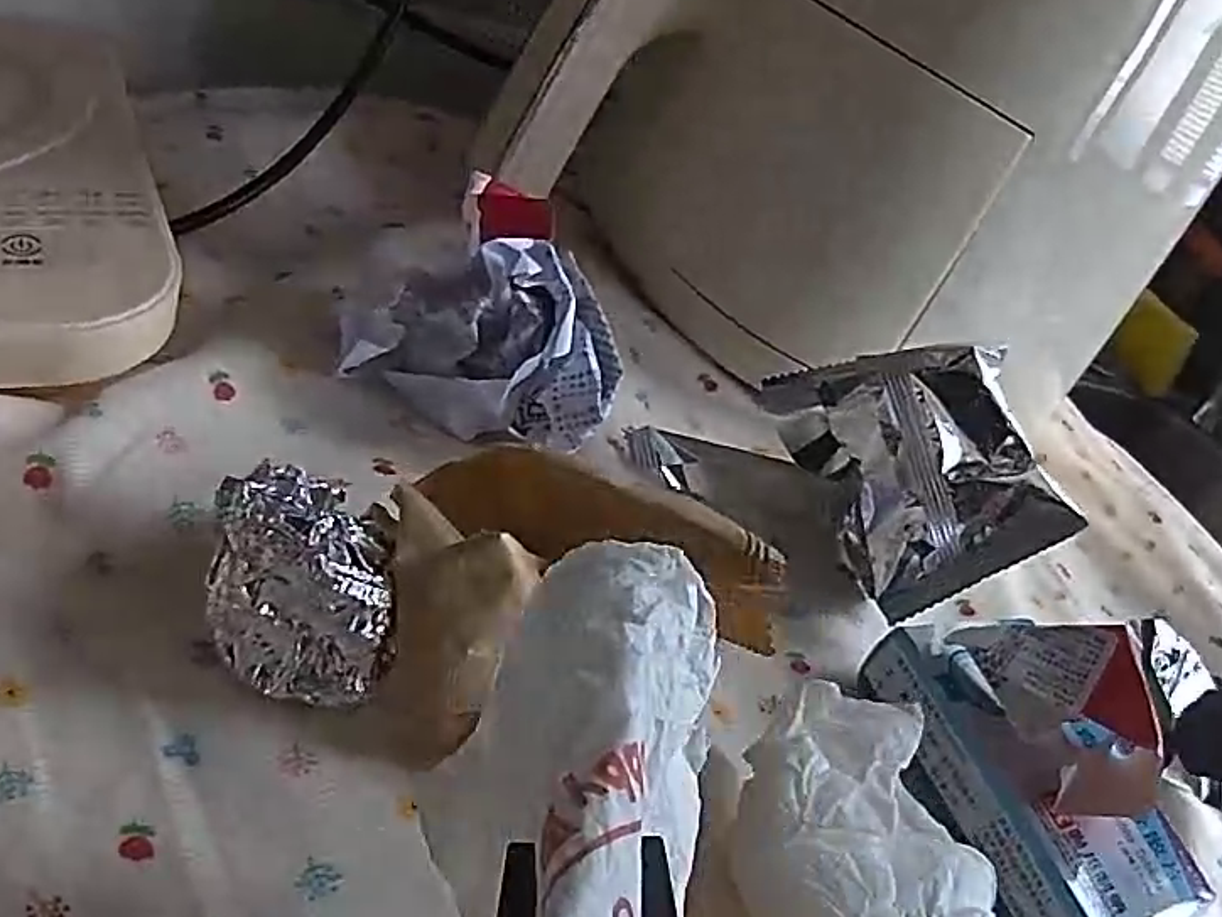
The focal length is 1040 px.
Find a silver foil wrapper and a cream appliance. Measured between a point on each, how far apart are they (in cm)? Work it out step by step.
Silver foil wrapper: at (299, 600), depth ≈ 17.9 cm
Cream appliance: at (964, 27), depth ≈ 25.6 cm
Difference across the image ≈ 23.6 cm
Depth difference = 25.6 - 17.9 = 7.7 cm
Total distance = √(difference across the image² + depth difference²) = √(23.6² + 7.7²) = 24.8 cm
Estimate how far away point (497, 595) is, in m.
0.183
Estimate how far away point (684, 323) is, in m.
0.350
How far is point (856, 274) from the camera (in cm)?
31.1
